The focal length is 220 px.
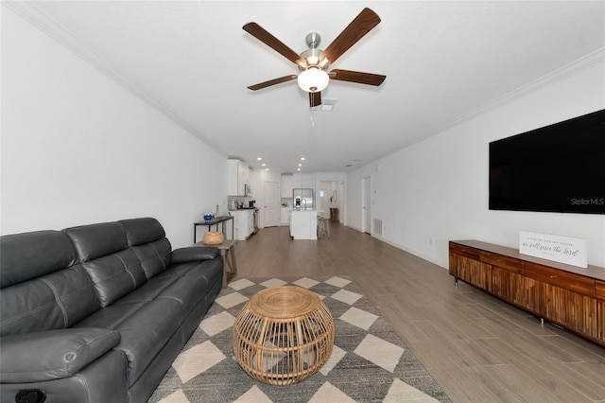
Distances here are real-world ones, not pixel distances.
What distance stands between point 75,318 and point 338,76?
2.59m

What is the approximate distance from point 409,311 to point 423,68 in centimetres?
262

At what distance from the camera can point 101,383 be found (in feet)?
3.26

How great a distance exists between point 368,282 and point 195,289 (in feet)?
8.15

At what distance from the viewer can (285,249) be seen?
5.61 m

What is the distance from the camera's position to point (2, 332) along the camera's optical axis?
3.59 ft

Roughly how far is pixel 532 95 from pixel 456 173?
1388 mm

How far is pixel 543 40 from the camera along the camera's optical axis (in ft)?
5.95

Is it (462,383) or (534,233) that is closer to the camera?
(462,383)

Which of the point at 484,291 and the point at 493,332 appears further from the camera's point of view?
the point at 484,291

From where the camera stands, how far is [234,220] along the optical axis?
6754 millimetres

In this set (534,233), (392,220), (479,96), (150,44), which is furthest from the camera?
(392,220)

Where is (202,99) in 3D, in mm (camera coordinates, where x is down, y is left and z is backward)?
(-1332, 1307, -2854)

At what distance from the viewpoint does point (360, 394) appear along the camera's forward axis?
144cm

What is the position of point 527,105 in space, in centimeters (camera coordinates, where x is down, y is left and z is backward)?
(-117, -273, -265)

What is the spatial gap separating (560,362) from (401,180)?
13.8 feet

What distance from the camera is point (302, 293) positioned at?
6.02 feet

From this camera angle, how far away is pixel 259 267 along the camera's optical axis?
4.14 meters

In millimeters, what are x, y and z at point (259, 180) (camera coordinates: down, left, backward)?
(-931, 1883, -9531)

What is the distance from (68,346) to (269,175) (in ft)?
29.7

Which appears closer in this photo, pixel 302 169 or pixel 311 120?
pixel 311 120

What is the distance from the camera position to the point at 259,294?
6.01ft

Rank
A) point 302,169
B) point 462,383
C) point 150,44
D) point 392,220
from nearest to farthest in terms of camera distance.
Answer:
point 462,383, point 150,44, point 392,220, point 302,169
